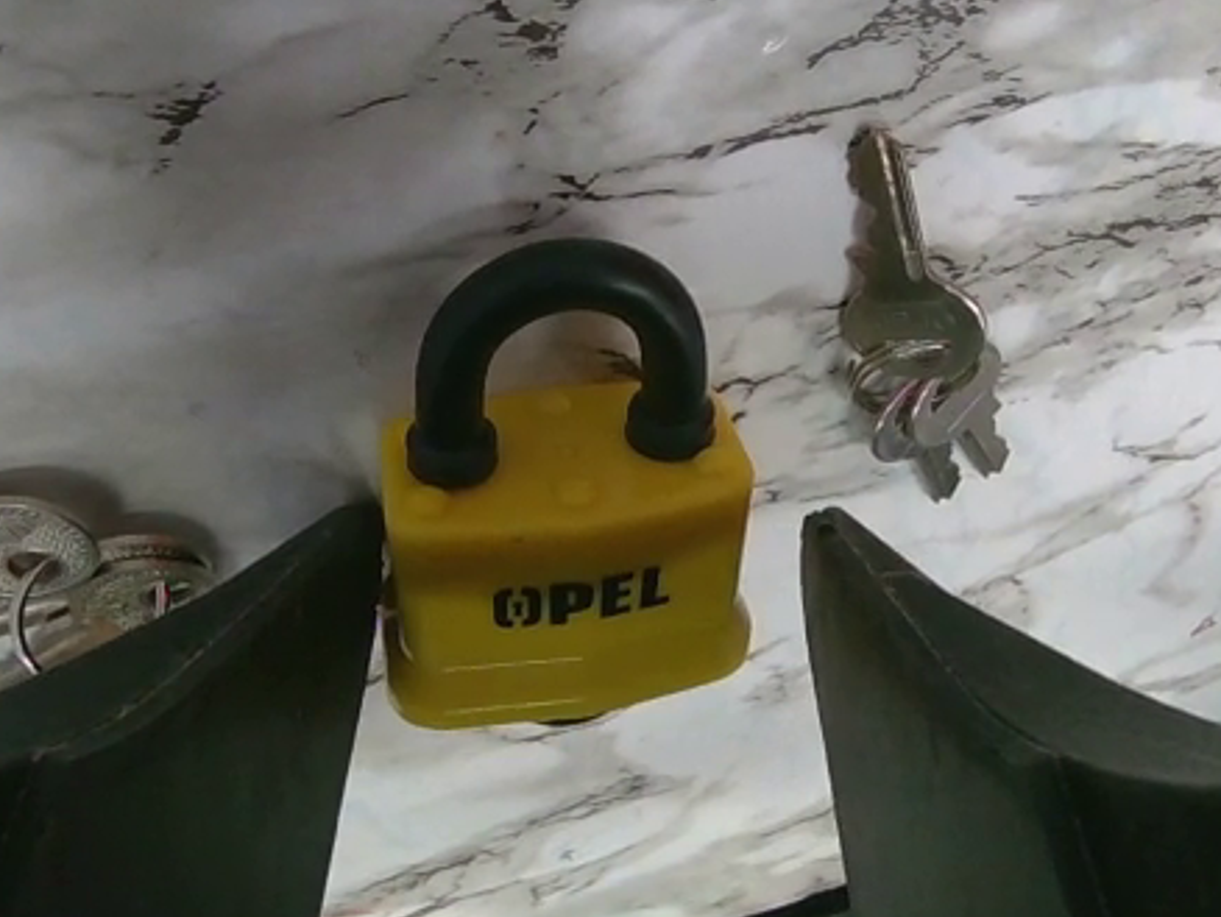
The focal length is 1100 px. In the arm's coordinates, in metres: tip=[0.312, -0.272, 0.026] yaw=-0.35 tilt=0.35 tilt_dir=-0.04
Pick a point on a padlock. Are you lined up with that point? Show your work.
Padlock: pixel (561, 519)
Spot straight below the gripper: (588, 524)
Error right in the picture: about -0.007 m
Error up in the picture: about 0.020 m
Picture right, in the arm's axes = (cos(yaw), sin(yaw)) = (cos(-0.35), sin(-0.35)) = (0.939, -0.343)
Picture up, in the arm's axes = (-sin(yaw), cos(yaw)) = (0.343, 0.939)
Move = error right * picture right + error up * picture up = -0.007 * (0.939, -0.343) + 0.020 * (0.343, 0.939) = (0.000, 0.021) m
Goal = tip + move = (0.312, -0.272) + (0.000, 0.021) = (0.312, -0.251) m
Distance to move = sqrt(0.000^2 + 0.021^2) = 0.021 m
Lined up (within 0.02 m)? 0.021 >= 0.02, so no
